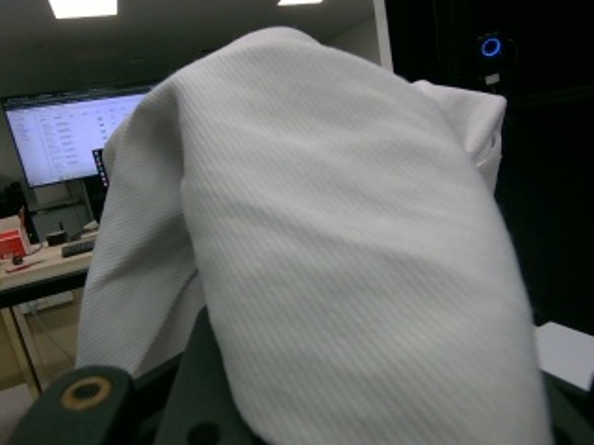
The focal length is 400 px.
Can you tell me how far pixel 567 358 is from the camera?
2.112ft

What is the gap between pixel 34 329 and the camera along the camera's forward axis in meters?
1.44

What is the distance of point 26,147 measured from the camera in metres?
3.34

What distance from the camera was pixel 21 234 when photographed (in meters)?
1.56

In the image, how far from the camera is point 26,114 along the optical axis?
3305mm

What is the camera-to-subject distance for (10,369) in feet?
4.71

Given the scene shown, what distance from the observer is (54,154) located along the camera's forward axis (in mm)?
3382

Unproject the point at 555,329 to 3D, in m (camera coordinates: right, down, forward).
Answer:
(0.470, 0.194, 0.736)

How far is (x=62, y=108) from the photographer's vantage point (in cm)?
334.4

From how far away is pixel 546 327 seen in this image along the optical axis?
2.441 ft

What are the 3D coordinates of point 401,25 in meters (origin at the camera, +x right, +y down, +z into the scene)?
(0.386, -0.729, 1.488)
